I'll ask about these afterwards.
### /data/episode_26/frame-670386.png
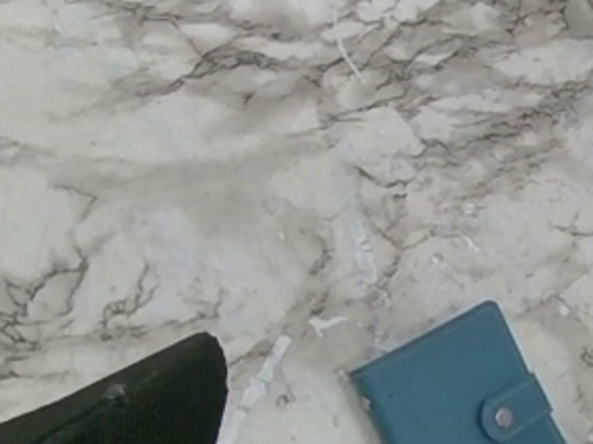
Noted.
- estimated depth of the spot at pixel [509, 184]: 464 mm
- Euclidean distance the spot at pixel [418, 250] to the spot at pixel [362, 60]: 100 mm
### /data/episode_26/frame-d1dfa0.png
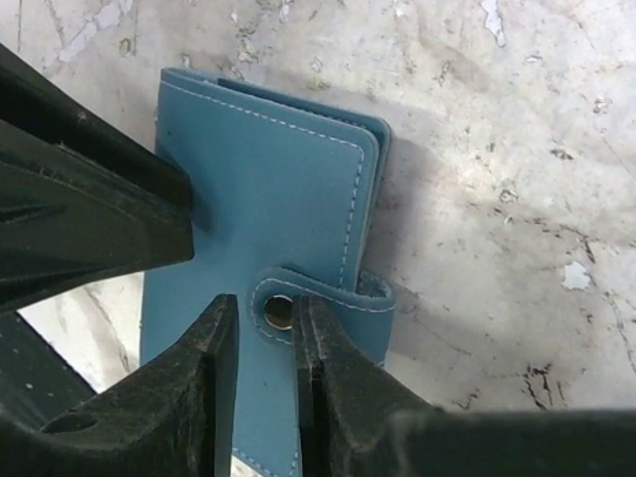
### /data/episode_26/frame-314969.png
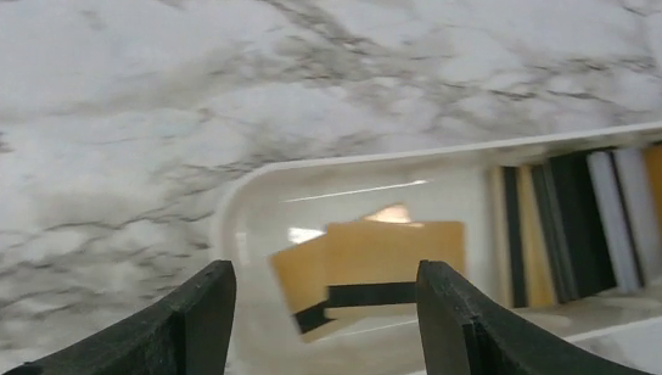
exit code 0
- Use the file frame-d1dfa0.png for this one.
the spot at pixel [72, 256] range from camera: 149 mm
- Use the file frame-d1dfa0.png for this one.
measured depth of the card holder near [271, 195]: 152 mm
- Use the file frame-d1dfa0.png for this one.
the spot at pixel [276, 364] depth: 161 mm
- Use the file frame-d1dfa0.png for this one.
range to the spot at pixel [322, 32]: 155 mm
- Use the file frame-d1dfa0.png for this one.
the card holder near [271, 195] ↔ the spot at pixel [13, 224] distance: 62 mm
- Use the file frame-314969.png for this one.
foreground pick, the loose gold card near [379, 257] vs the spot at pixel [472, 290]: the spot at pixel [472, 290]
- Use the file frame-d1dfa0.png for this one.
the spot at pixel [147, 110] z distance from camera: 198 mm
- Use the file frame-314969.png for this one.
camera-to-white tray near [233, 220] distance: 299 mm
